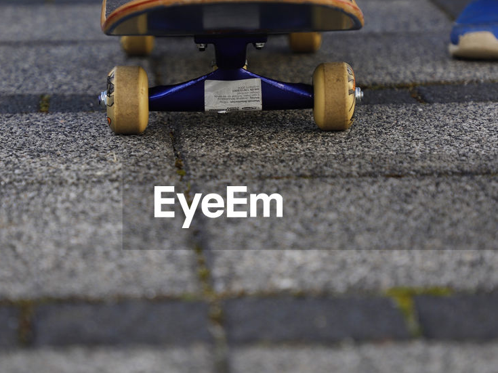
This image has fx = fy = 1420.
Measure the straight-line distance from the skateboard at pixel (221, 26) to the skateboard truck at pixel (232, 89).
2.3 in
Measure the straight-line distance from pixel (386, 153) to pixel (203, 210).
7.1 in
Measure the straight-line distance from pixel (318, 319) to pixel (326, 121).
11.1 in
